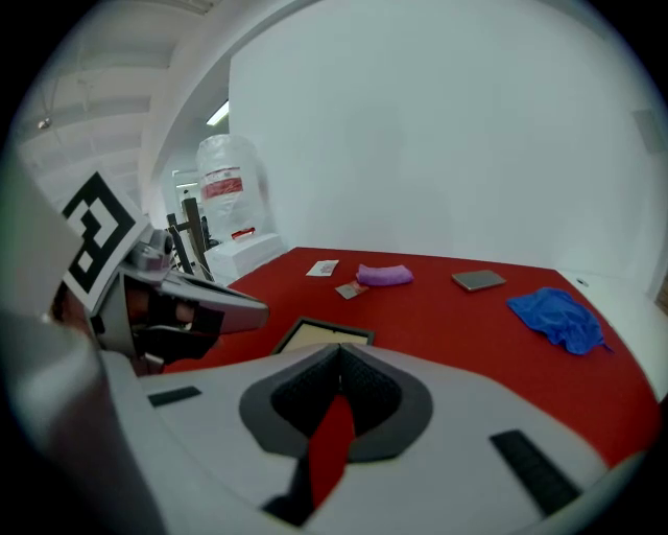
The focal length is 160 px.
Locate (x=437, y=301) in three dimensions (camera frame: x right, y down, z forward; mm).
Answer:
(229, 80, 319)

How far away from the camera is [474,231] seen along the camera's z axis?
440mm

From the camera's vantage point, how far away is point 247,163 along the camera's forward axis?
0.558m

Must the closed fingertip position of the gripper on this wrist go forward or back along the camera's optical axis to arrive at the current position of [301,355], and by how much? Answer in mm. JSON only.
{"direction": "back", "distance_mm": 27}

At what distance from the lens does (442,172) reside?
0.419m

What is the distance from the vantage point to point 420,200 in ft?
1.596

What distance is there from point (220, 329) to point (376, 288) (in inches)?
13.84

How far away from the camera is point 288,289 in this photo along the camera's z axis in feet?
1.428

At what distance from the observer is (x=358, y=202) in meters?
0.583

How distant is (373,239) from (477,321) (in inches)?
17.85

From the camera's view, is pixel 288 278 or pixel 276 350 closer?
pixel 276 350

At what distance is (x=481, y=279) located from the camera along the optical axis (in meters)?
0.347

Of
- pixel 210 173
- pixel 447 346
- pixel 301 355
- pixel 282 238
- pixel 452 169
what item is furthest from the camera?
pixel 282 238

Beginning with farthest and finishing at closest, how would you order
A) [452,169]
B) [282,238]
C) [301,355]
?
[282,238] > [452,169] > [301,355]

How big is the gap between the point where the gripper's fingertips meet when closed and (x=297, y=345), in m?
0.175

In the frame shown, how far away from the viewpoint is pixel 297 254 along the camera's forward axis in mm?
696

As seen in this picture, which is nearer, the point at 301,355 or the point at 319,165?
the point at 301,355

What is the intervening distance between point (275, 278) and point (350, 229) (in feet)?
1.161

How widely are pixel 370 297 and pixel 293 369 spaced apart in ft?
1.052

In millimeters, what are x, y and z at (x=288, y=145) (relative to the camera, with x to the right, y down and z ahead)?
(-219, -544, 595)

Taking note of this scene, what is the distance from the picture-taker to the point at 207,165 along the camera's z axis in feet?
1.510

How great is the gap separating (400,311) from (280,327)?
0.251m

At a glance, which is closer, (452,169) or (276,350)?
(276,350)

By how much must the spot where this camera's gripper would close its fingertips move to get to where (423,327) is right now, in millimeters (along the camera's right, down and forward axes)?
(168, 62, 156)

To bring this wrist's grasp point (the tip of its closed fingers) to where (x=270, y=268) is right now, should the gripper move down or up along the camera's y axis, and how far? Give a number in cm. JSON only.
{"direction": "up", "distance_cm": 4.6}

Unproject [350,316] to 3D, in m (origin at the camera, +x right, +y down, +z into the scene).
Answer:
(0.027, 0.104, 0.318)

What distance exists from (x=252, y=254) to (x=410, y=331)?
630 millimetres
